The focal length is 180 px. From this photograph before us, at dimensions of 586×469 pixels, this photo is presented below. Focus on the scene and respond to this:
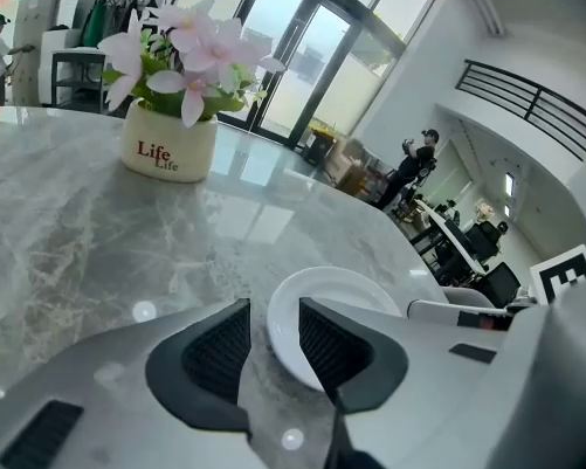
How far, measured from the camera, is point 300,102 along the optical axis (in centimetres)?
234.7

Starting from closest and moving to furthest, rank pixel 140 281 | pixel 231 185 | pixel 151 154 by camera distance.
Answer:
pixel 140 281 → pixel 151 154 → pixel 231 185

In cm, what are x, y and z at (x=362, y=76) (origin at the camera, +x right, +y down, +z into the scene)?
(124.5, -260.8, 222.6)

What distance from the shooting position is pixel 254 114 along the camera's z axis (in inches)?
91.16

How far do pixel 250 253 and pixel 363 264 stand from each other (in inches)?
7.08

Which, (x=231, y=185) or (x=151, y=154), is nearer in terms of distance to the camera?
(x=151, y=154)

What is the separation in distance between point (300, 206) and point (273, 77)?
280.6cm

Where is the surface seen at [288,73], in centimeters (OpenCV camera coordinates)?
(-1.4, -235.4, 197.4)

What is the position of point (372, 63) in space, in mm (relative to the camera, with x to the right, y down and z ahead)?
(1440, -2810, 2076)

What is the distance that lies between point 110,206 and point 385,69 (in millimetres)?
3950

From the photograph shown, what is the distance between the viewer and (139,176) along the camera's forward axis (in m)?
0.155

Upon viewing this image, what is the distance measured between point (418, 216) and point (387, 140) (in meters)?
2.725

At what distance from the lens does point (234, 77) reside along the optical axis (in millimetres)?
117

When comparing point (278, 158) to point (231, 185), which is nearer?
point (231, 185)

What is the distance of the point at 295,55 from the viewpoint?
1.799 m

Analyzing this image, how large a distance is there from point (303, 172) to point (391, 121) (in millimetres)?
2019

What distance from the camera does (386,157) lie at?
319.9cm

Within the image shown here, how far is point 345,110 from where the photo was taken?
263.4cm

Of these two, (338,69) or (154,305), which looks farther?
(338,69)

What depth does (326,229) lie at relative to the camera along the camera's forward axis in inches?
11.20

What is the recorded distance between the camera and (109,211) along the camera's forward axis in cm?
11.4

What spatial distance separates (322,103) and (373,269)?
3.128m

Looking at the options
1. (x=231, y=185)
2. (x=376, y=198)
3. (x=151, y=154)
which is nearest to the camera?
(x=151, y=154)
